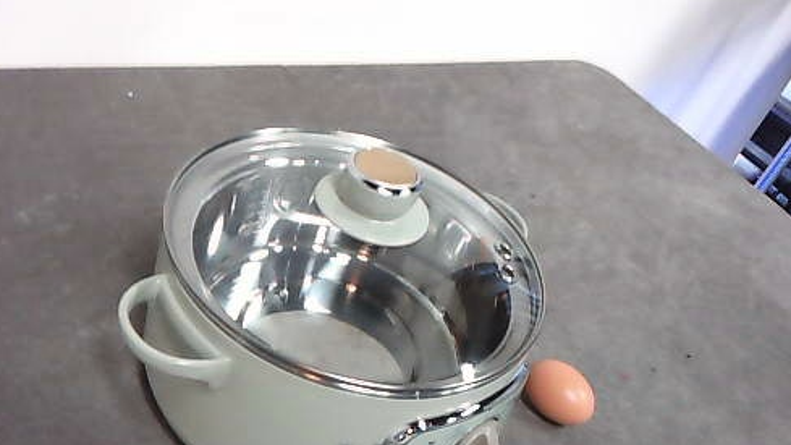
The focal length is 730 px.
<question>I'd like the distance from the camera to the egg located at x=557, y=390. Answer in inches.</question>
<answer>around 22.3 inches</answer>
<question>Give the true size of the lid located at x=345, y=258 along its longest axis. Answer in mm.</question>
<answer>around 235 millimeters</answer>
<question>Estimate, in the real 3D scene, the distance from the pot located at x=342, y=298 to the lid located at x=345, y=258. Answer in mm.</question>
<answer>around 37 millimeters</answer>
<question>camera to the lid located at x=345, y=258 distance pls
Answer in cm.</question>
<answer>around 54.5 centimeters</answer>
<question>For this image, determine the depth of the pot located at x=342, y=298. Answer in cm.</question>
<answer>around 56.7 centimeters</answer>
